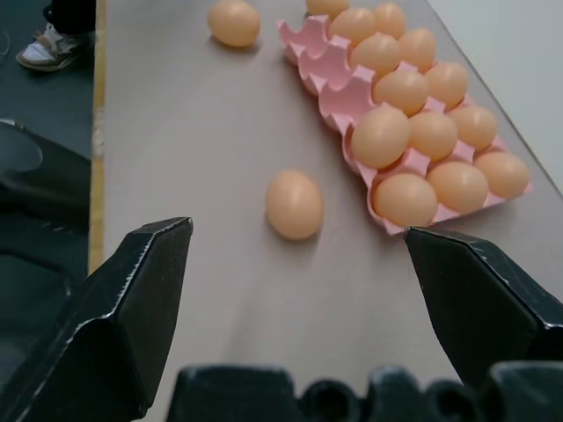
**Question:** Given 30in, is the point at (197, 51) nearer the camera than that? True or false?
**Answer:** true

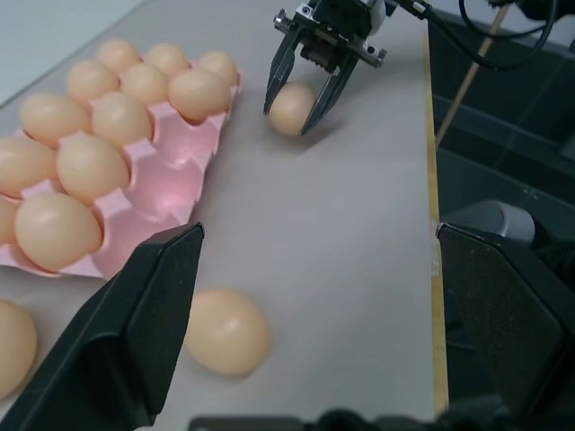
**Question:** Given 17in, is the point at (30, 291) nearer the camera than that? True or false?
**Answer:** true

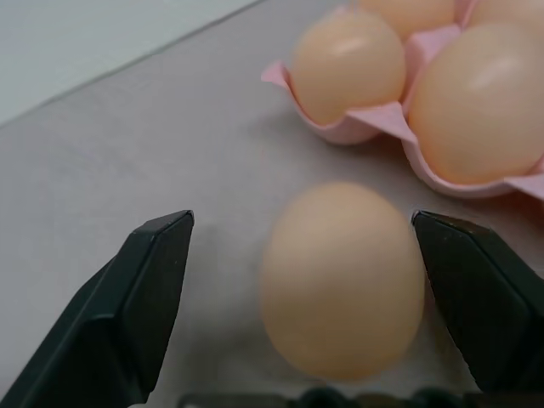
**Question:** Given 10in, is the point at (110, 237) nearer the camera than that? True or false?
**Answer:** true

